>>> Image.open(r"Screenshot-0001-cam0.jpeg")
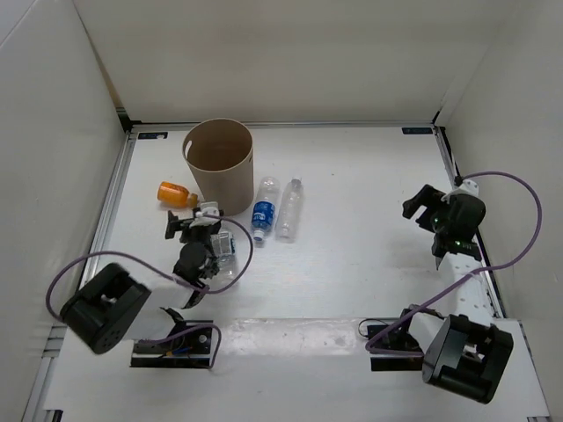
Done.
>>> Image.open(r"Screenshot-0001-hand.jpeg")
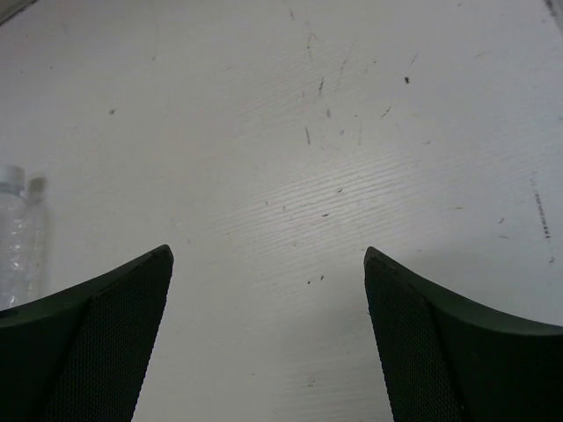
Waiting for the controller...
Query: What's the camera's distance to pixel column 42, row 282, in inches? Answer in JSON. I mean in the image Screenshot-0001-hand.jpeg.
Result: {"value_in": 14.6}
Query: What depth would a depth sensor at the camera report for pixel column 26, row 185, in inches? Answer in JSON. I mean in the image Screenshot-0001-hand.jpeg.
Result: {"value_in": 16.0}
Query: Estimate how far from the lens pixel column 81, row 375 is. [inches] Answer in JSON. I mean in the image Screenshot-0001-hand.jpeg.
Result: {"value_in": 3.3}
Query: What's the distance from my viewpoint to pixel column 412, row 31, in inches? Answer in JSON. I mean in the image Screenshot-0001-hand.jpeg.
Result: {"value_in": 10.4}
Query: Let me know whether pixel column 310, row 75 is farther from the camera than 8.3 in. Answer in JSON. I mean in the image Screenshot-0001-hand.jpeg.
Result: {"value": true}
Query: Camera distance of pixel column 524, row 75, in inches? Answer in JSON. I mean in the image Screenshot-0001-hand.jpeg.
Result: {"value_in": 9.1}
